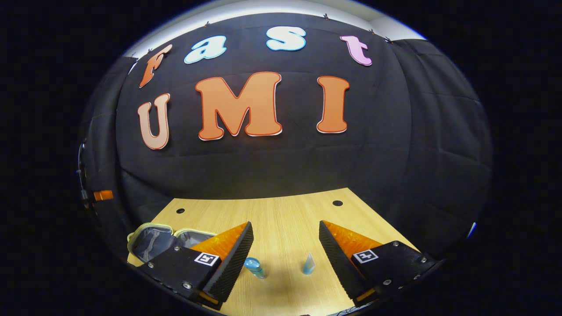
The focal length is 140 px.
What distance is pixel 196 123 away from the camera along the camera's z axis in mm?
484

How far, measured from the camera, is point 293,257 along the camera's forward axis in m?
0.340

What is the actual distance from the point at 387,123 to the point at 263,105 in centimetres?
64.4

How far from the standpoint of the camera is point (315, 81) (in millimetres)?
469

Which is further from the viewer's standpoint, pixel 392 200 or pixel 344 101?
pixel 392 200

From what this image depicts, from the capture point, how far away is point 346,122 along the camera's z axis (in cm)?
55.9

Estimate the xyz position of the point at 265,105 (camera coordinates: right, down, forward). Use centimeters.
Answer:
(-6.0, -24.3, 49.0)

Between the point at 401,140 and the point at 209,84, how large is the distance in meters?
0.956

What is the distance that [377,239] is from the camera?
34.1 centimetres

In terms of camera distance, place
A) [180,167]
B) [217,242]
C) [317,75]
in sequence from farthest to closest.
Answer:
[180,167] > [317,75] > [217,242]

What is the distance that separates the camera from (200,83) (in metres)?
0.410

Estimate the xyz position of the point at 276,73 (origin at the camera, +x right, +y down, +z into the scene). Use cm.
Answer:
(-1.8, -38.0, 43.9)

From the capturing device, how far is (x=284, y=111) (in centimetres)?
51.2

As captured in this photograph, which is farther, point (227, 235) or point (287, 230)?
point (287, 230)

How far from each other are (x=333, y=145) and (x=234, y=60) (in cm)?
59.9

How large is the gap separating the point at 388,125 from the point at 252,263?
0.873 metres

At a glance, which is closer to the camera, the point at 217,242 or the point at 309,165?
the point at 217,242

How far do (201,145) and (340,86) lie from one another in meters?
0.655

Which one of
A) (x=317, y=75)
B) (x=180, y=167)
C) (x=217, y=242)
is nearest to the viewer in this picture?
(x=217, y=242)

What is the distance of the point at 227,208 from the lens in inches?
23.89

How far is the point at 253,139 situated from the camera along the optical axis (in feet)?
1.796

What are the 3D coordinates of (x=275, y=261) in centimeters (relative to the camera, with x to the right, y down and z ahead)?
(-1.9, 34.3, 32.9)

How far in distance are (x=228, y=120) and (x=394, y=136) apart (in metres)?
0.829
